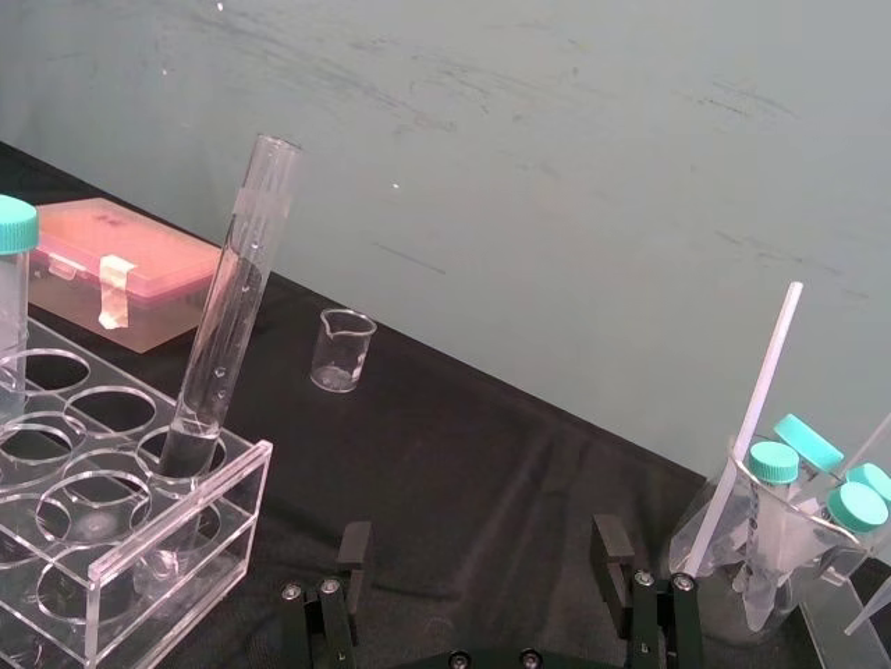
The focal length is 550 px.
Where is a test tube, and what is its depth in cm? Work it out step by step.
Location: (265, 195)
Edge pixels: (182, 476), (282, 140)
Size in the image = √((282 - 182)² + (476 - 140)²) = 351 px
Actual size ≈ 12.8 cm
Depth = focal length · actual size / size in the image = 550 · 12.8 / 351 = 20.1 cm
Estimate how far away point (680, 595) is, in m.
0.14
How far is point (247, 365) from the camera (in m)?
0.39
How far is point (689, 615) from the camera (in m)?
0.14
